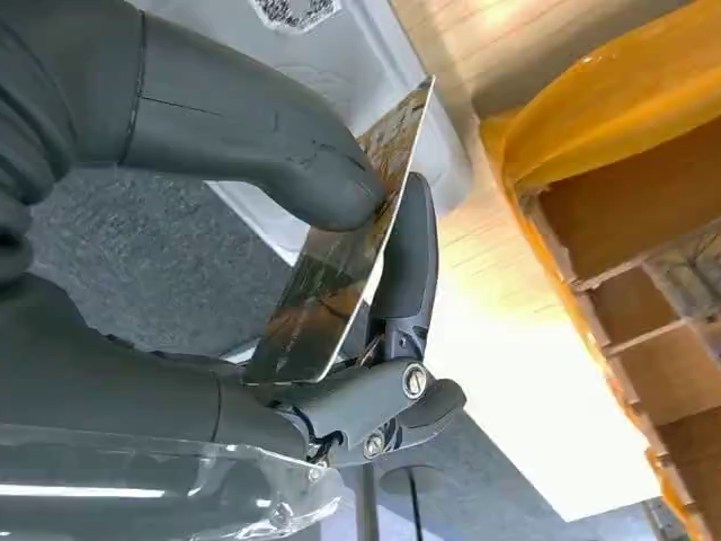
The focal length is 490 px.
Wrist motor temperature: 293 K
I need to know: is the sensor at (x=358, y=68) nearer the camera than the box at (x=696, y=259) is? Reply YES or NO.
NO
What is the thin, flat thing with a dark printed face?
A printed card
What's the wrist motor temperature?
The wrist motor temperature is 293 K.
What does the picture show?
A dark grey robotic hand pinches a thin printed card above a workspace with a wooden surface, a pale plastic container and an orange-edged compartmented box.
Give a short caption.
Robotic hand gripping a printed card
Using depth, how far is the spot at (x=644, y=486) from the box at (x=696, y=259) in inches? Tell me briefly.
roughly 16.8 inches
